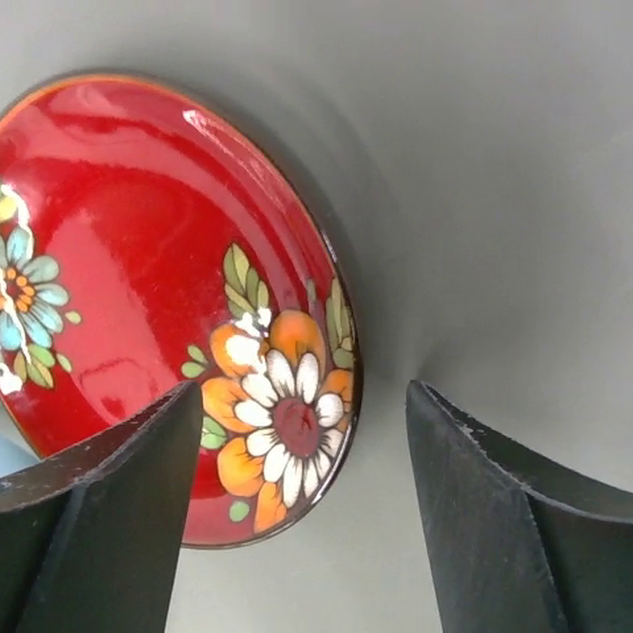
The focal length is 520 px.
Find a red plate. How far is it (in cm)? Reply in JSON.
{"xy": [132, 264], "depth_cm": 17.1}
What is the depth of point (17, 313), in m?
0.194
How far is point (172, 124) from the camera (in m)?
0.141
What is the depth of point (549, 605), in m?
0.065
